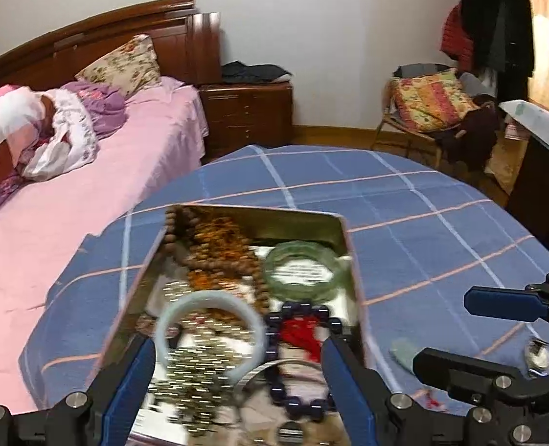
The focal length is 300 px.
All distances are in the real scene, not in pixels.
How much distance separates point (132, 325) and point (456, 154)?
1441 mm

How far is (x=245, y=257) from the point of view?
0.853 ft

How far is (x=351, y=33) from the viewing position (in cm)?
179.4

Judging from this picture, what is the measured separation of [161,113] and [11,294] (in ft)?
3.441

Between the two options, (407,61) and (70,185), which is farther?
(407,61)

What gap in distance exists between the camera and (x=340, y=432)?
0.481ft

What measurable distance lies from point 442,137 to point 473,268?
1.167m

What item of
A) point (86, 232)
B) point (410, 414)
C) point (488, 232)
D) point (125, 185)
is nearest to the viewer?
point (410, 414)

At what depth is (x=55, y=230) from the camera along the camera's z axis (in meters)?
0.526

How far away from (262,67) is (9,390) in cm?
201.1

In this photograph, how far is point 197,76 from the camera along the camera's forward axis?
1.628m

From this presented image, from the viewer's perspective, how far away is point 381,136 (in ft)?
6.857

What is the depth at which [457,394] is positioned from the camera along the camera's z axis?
9.2 centimetres

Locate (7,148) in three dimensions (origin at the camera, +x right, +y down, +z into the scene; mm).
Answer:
(-755, -255, 602)

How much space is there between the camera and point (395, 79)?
4.752 feet

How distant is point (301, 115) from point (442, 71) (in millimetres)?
1088

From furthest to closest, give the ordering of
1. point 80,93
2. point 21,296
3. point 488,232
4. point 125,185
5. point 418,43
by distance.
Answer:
point 418,43, point 80,93, point 125,185, point 21,296, point 488,232

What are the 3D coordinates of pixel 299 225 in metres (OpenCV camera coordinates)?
(0.022, 0.002, 0.267)

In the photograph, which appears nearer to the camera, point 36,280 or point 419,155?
point 36,280

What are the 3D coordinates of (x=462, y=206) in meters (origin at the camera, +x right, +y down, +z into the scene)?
(0.267, -0.032, 0.369)

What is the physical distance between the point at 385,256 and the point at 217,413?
215 millimetres

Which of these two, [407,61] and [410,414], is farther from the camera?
[407,61]

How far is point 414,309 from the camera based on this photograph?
0.771 feet
